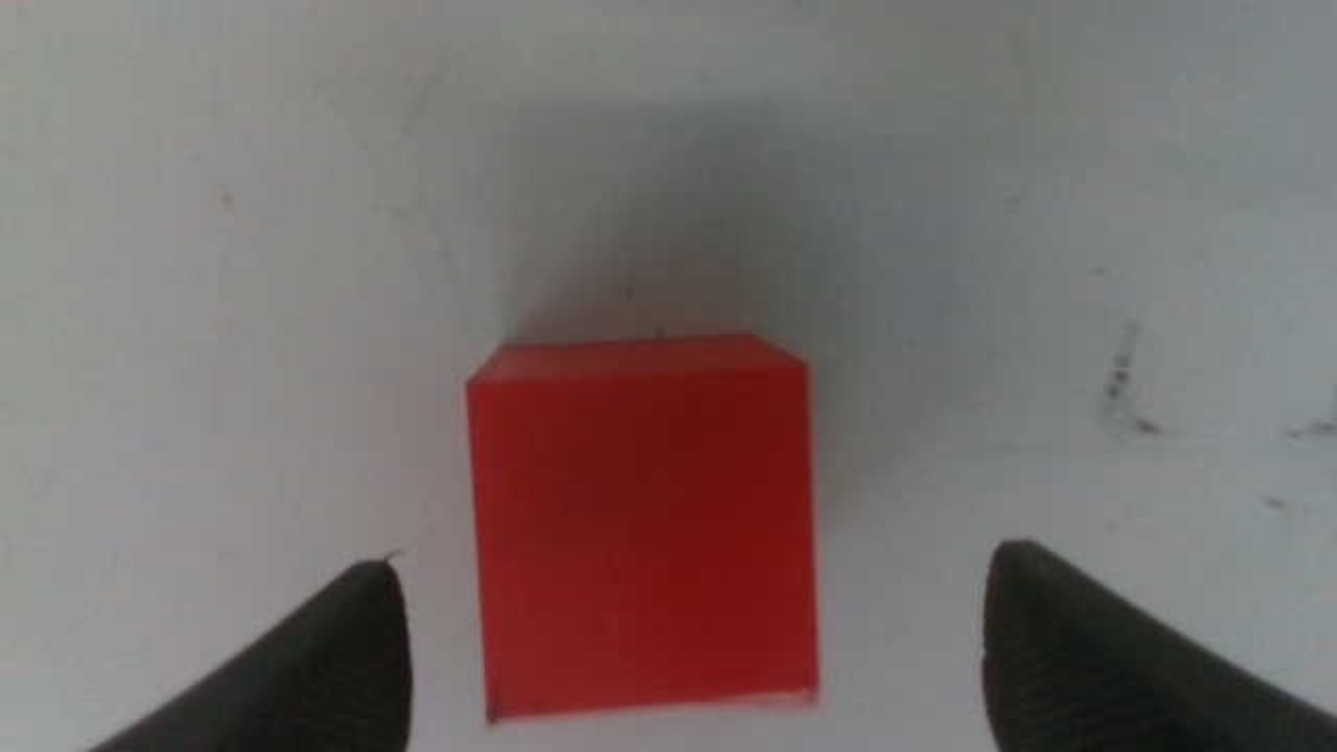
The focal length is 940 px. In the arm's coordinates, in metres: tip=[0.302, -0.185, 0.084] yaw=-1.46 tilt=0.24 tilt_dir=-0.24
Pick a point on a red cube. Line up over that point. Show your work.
Red cube: pixel (638, 525)
Going straight down, the gripper lands at: (698, 575)
Error right in the image ≈ -0.008 m
Error up in the image ≈ 0.007 m
Image right, in the arm's axes = (cos(yaw), sin(yaw)) = (cos(-1.46), sin(-1.46)) = (0.111, -0.994)
Image up, in the arm's axes = (-sin(yaw), cos(yaw)) = (0.994, 0.111)
Move = error right * image right + error up * image up = -0.008 * (0.111, -0.994) + 0.007 * (0.994, 0.111) = (0.006, 0.009) m
Target = tip + move = (0.302, -0.185) + (0.006, 0.009) = (0.308, -0.176) m
Distance to move = sqrt(0.006^2 + 0.009^2) = 0.011 m
Lined up already (within 0.02 m)? 0.011 < 0.02, so yes
